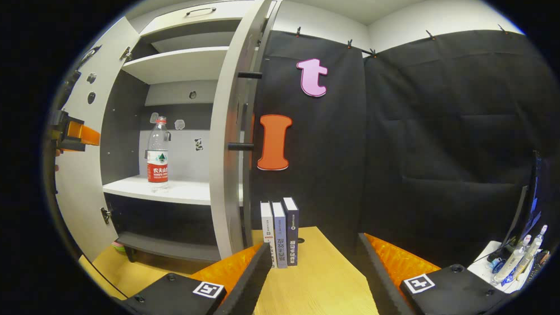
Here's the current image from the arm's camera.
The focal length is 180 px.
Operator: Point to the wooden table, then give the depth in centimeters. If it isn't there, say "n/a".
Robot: (308, 301), 36.8 cm
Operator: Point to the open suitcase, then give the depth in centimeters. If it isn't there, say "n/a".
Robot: n/a
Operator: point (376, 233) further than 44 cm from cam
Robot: yep
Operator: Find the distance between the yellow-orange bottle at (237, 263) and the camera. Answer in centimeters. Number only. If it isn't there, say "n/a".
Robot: n/a
